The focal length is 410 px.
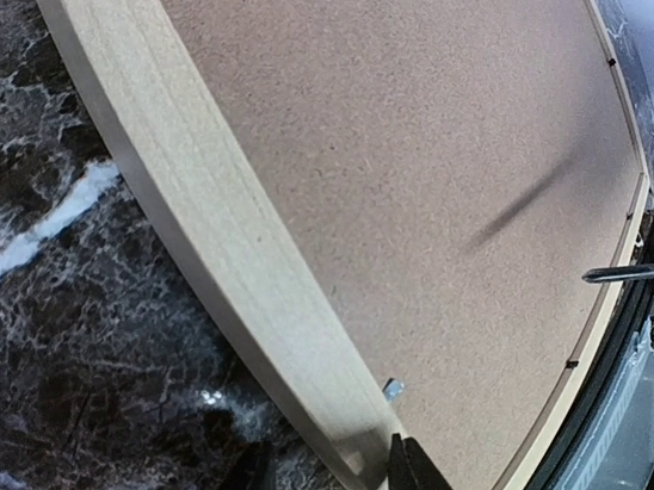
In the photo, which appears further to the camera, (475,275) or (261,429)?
(475,275)

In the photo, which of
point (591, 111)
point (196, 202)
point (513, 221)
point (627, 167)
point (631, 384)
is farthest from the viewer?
point (631, 384)

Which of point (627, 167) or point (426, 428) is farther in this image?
point (627, 167)

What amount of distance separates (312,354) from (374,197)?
44 millimetres

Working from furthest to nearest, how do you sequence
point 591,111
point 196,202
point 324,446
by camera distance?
point 591,111 → point 324,446 → point 196,202

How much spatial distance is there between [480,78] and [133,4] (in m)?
0.12

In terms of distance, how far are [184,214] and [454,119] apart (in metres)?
0.09

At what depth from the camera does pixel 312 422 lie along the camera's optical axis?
0.279 ft

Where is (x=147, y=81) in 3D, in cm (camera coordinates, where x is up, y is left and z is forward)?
(3.0, 3.2, 6.5)

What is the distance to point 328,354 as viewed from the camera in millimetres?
85

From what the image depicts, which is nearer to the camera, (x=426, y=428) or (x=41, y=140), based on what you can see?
(x=41, y=140)

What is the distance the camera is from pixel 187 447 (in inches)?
3.59

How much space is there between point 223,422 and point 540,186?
0.482ft

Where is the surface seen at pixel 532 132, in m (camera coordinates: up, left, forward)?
(0.047, -0.087, 0.154)

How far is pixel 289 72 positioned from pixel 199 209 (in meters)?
0.04

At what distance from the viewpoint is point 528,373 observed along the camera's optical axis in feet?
0.48

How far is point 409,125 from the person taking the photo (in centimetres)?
11.2

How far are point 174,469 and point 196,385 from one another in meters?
0.02

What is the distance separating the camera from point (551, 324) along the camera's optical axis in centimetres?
15.7

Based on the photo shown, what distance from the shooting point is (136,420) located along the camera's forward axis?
0.278 feet

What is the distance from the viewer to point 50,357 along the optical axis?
7.5 centimetres

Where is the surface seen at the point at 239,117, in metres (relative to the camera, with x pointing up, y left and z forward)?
(0.028, 0.019, 0.085)

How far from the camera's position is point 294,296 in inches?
3.18
